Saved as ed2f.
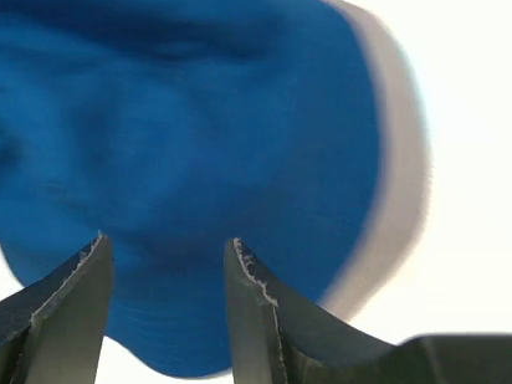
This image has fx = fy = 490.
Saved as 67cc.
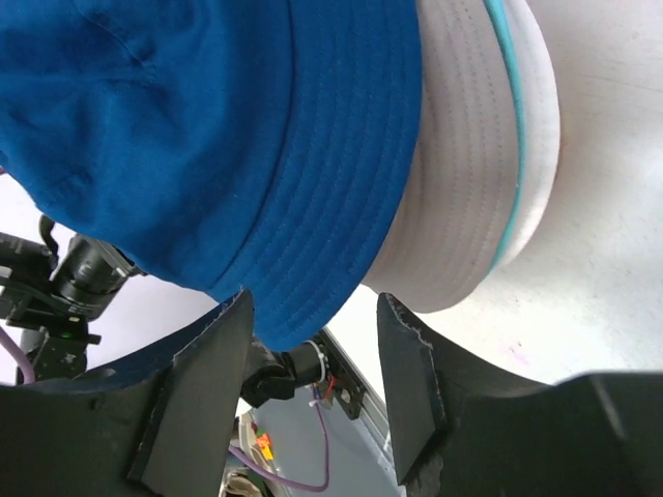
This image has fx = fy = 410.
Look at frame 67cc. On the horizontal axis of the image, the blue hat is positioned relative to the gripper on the left.
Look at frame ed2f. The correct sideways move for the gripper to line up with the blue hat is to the left.
